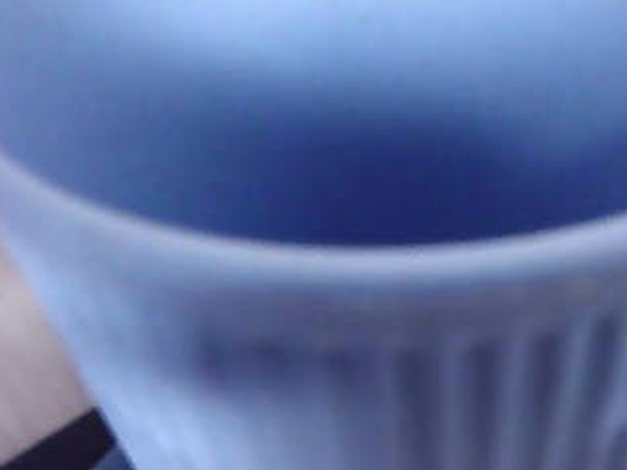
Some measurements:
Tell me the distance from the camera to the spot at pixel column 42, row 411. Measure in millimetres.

150 mm

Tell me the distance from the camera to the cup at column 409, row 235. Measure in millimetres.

136 mm

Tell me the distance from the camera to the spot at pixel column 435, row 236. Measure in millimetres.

136 mm

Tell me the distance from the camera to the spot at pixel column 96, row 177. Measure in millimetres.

101 mm

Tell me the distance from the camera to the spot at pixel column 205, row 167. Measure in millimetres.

117 mm

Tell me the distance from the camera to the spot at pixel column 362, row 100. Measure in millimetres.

124 mm

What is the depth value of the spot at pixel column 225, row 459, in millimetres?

70 mm

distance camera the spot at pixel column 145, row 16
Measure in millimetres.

106 mm

